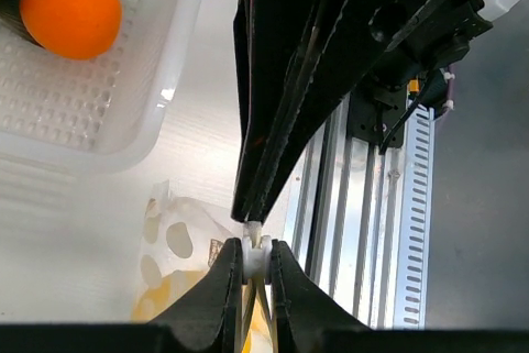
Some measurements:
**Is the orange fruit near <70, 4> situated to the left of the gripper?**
yep

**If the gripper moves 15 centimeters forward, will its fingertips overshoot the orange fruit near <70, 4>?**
nope

